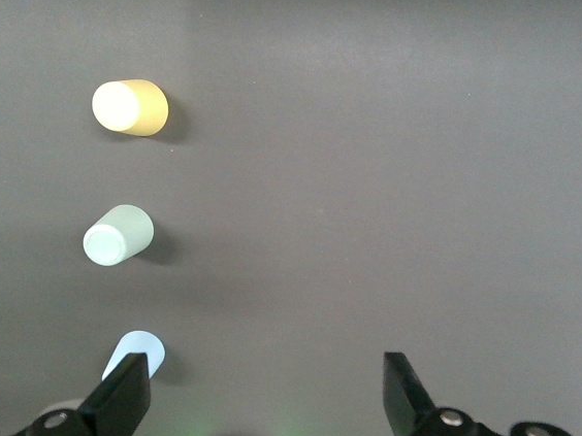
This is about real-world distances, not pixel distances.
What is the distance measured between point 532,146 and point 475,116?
9.8cm

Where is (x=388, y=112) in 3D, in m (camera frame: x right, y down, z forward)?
(0.136, -0.147, 0.561)

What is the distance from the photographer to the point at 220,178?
22.74 inches

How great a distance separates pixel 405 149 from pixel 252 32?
0.867 ft

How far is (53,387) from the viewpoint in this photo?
0.653 m

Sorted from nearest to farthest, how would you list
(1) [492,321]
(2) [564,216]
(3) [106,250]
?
(3) [106,250], (2) [564,216], (1) [492,321]

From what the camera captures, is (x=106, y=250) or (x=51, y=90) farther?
(x=51, y=90)

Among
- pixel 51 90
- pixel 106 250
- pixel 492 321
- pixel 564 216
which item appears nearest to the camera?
pixel 106 250

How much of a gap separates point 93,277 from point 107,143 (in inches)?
8.23

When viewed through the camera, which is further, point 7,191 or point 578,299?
point 578,299

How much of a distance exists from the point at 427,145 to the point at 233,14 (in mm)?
320

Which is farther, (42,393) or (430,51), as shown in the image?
(42,393)

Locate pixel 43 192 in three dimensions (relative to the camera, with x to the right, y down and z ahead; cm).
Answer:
(-36.2, -3.8, 57.6)

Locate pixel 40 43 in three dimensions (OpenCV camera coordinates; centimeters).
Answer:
(-33.4, -23.3, 52.8)

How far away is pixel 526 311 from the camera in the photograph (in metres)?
0.641

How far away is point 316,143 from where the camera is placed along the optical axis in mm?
569

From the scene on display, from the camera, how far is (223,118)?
0.557m

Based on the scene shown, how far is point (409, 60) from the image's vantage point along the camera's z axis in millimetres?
545

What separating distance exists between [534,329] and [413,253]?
0.814 ft

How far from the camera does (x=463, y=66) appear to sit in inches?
21.59

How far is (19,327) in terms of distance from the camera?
62.6 centimetres

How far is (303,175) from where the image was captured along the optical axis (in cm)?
57.9

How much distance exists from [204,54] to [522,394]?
74.5 cm
